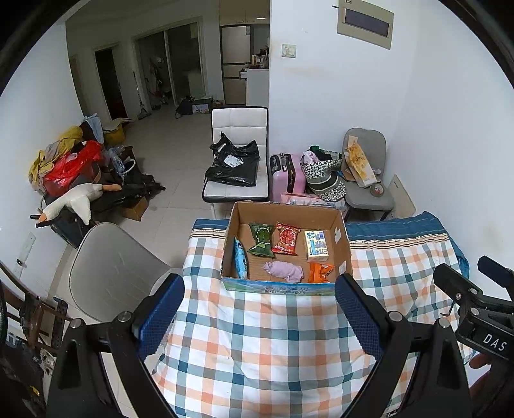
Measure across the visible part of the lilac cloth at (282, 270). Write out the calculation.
Physical span: about 11.1 cm
Edges: (264, 264), (302, 277)
Span in pixels = sqrt((302 - 264)^2 + (277 - 264)^2) = 40 px
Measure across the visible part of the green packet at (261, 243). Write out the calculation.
Physical span: about 10.6 cm
Edges: (260, 257), (263, 223)
Span in pixels = sqrt((263 - 260)^2 + (257 - 223)^2) = 34 px
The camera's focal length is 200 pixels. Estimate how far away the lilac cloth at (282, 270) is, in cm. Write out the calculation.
Distance from the camera = focal length * physical span / span in pixels = 200 * 11.1 / 40 = 55.5 cm
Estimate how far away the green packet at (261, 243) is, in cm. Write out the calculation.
Distance from the camera = focal length * physical span / span in pixels = 200 * 10.6 / 34 = 62.4 cm
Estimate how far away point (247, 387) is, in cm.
34.6
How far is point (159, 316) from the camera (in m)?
0.08
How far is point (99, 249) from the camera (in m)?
0.53
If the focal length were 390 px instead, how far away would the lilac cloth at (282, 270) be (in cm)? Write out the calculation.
Distance from the camera = focal length * physical span / span in pixels = 390 * 11.1 / 40 = 108.2 cm
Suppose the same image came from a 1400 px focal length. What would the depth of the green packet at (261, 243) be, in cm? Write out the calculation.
Distance from the camera = focal length * physical span / span in pixels = 1400 * 10.6 / 34 = 436.5 cm
